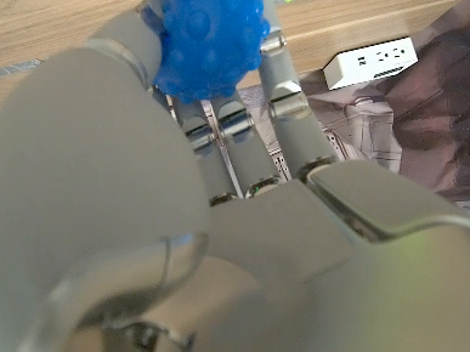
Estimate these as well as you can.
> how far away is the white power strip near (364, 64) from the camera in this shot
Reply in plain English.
Seen from the camera, the white power strip near (364, 64) lies at a depth of 496 mm.
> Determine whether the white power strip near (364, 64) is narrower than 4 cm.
No.
